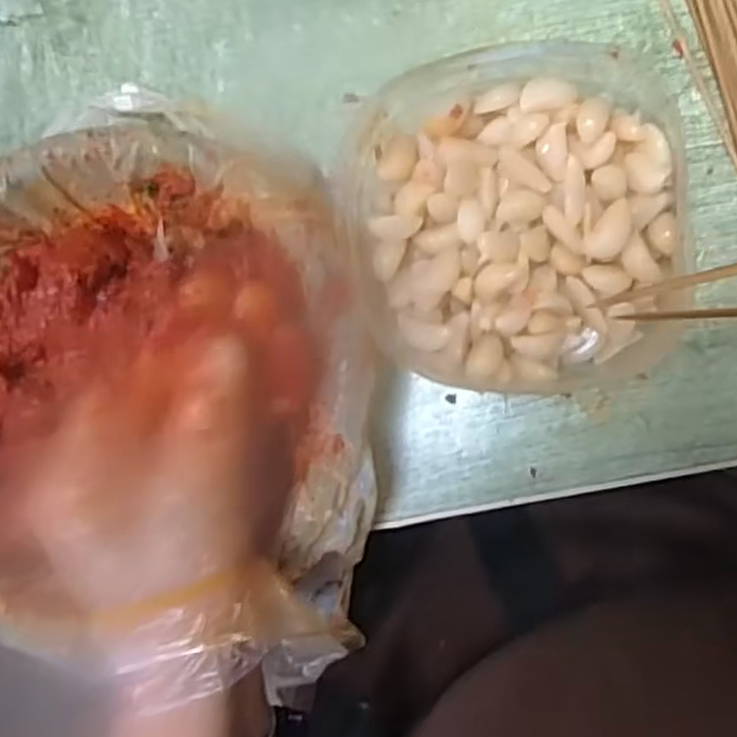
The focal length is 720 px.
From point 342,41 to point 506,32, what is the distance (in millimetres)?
87

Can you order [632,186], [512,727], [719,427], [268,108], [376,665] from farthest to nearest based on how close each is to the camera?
[376,665] > [268,108] > [719,427] > [632,186] > [512,727]

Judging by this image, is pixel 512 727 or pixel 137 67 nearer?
pixel 512 727

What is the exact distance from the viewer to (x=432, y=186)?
0.32 metres

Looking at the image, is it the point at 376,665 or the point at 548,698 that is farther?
the point at 376,665

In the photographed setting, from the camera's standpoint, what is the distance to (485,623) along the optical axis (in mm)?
359

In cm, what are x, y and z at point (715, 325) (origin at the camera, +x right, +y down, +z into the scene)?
(17.0, -2.1, 33.3)

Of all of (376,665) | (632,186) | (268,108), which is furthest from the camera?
(376,665)

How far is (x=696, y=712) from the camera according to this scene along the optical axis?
9.12 inches

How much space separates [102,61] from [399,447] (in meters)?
0.26

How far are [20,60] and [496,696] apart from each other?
0.39 metres

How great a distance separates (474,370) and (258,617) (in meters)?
0.13

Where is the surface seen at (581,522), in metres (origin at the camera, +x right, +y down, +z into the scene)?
(0.111, 0.078, 0.374)

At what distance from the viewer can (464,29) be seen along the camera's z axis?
0.35 m

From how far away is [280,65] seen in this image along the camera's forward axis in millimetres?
373

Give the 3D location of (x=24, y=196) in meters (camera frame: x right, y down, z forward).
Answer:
(-0.151, -0.079, 0.338)

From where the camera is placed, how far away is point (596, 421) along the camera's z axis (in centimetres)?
34.7

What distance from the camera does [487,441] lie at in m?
0.36

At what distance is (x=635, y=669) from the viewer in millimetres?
262

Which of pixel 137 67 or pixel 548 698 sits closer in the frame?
pixel 548 698

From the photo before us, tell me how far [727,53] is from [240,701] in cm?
35.2

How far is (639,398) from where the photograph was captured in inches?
13.43

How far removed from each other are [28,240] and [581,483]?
0.938 feet
